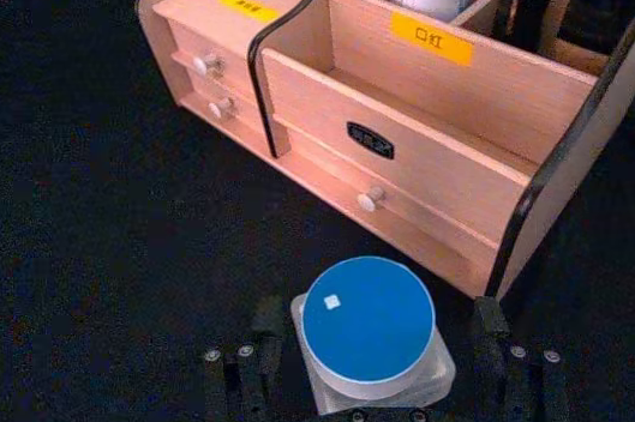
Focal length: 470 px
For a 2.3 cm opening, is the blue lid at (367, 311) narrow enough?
No.
